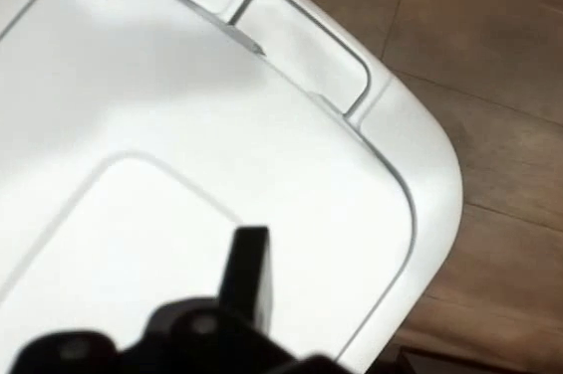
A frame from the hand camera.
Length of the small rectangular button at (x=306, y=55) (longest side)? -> ~8.6cm.
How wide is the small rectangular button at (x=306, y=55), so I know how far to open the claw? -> ~3.7cm.
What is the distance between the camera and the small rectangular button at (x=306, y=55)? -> ~42.7cm.
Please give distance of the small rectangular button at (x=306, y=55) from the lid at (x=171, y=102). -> ~8.2cm.
